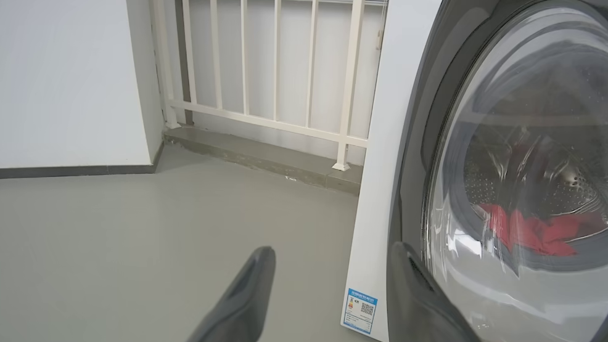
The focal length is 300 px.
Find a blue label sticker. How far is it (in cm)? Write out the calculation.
Location: (361, 309)
Edge pixels: (344, 308), (374, 315)
Size in the image = sqrt((374 - 344)^2 + (315 - 308)^2) = 31 px
True size: about 6.3 cm
Distance = focal length * true size / size in the image = 300 * 6.3 / 31 = 61.0 cm
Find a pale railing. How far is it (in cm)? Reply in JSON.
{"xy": [275, 65], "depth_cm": 115.5}
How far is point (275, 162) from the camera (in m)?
1.227
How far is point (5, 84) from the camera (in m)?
0.907
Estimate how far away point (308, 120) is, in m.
1.195
